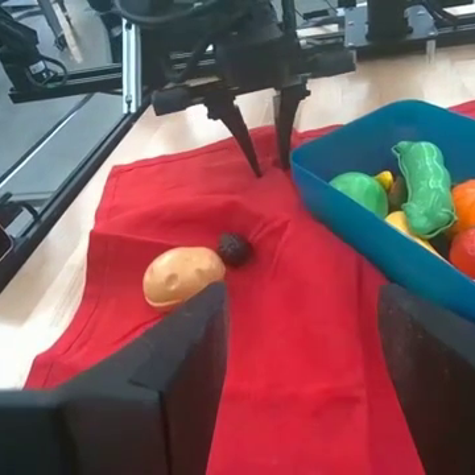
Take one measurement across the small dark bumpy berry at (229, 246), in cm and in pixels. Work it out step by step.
Actual span ≈ 2.7 cm
Edges: (220, 237), (244, 261)
Span in pixels = sqrt((244 - 220)^2 + (261 - 237)^2) = 34 px
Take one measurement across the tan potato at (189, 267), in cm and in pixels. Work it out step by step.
Actual span ≈ 5.6 cm
Edges: (144, 294), (215, 253)
Span in pixels = sqrt((215 - 144)^2 + (294 - 253)^2) = 82 px
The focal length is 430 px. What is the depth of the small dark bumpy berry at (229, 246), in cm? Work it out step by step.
Distance from the camera = focal length * actual span / span in pixels = 430 * 2.7 / 34 = 34.1 cm
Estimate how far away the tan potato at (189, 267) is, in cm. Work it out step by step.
Distance from the camera = focal length * actual span / span in pixels = 430 * 5.6 / 82 = 29.4 cm
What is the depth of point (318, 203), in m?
0.321
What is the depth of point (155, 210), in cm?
38.6
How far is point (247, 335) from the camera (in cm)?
27.4
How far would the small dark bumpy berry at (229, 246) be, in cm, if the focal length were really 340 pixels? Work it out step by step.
Distance from the camera = focal length * actual span / span in pixels = 340 * 2.7 / 34 = 27.0 cm
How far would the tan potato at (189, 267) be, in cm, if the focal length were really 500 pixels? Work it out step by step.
Distance from the camera = focal length * actual span / span in pixels = 500 * 5.6 / 82 = 34.1 cm
